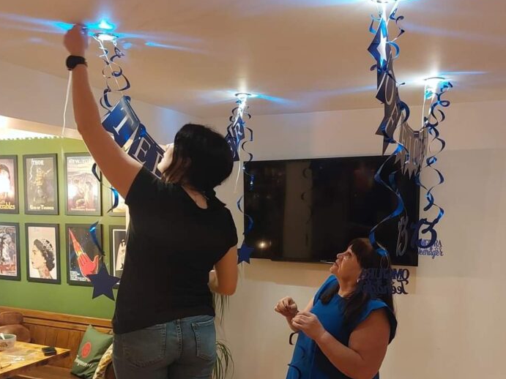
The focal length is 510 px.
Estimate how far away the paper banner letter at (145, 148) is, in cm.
184.5
